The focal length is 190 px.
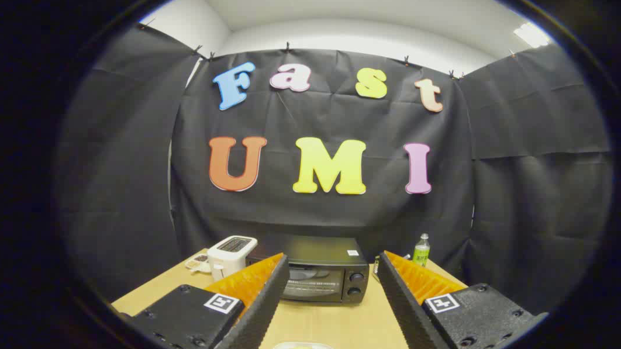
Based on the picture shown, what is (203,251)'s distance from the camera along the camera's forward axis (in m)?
0.756

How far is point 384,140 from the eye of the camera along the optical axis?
938 millimetres

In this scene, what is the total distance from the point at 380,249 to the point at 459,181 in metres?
0.629

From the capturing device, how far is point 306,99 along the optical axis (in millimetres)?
984

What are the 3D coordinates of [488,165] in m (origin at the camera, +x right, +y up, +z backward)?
(0.957, 0.080, -0.706)

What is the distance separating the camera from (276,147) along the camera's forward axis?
940 mm

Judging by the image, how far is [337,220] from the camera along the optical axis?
833 mm

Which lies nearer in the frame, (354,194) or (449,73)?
(354,194)

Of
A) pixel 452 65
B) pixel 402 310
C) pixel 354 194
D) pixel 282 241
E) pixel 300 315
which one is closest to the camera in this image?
pixel 402 310

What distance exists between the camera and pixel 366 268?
400mm

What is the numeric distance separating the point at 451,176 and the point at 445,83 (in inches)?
31.55

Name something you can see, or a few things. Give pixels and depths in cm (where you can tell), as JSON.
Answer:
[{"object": "black toaster oven", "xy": [323, 276], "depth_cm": 41.4}, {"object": "white toaster", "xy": [231, 256], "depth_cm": 47.1}, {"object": "wooden table", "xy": [366, 334]}, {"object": "bottle", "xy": [421, 251], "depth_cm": 54.1}]

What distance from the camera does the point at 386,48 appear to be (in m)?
1.048

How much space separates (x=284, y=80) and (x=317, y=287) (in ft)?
3.771

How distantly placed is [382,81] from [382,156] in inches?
22.76

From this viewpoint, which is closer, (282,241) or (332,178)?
(282,241)

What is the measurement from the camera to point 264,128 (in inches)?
37.78

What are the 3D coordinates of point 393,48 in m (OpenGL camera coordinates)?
(0.574, 1.122, -1.044)
